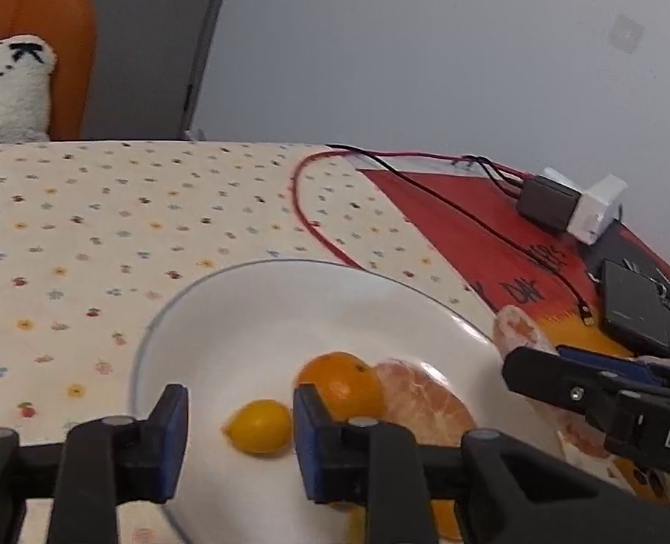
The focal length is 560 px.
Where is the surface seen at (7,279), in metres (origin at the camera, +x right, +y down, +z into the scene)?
(-0.175, 0.004, 0.261)

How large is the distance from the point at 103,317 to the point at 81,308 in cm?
1.4

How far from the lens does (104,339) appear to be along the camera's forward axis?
25.6 centimetres

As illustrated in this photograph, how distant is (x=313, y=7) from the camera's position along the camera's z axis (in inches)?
52.60

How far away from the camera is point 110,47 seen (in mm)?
1597

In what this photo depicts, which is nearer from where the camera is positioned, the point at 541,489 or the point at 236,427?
the point at 541,489

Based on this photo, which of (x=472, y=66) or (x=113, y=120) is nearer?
(x=472, y=66)

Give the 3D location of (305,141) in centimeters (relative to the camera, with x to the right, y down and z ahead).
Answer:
(-7.2, -34.2, 142.5)

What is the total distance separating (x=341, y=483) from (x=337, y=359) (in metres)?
0.145

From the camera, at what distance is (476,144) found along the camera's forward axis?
101.2 cm

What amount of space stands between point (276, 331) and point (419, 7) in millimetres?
999

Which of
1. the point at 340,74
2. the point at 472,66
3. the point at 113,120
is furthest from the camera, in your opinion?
the point at 113,120

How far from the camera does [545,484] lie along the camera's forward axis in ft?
0.283

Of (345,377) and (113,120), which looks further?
(113,120)

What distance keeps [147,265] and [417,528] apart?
0.275m

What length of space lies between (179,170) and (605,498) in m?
0.400

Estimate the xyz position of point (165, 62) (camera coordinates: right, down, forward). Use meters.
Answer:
(-0.566, -0.727, 1.754)

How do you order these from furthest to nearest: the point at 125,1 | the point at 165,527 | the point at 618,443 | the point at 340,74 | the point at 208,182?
1. the point at 125,1
2. the point at 340,74
3. the point at 208,182
4. the point at 165,527
5. the point at 618,443

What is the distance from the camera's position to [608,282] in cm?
51.9

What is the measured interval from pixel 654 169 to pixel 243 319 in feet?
2.420

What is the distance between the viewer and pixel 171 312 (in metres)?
0.234

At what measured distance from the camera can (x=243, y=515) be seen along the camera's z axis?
204 mm

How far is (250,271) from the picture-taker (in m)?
0.278
